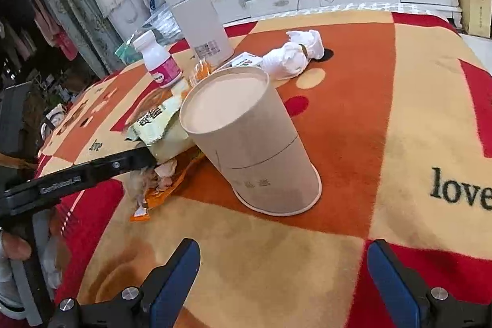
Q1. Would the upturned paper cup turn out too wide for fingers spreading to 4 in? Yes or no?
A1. no

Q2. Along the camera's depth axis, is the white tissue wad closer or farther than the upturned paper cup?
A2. farther

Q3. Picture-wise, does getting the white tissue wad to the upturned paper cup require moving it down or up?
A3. down

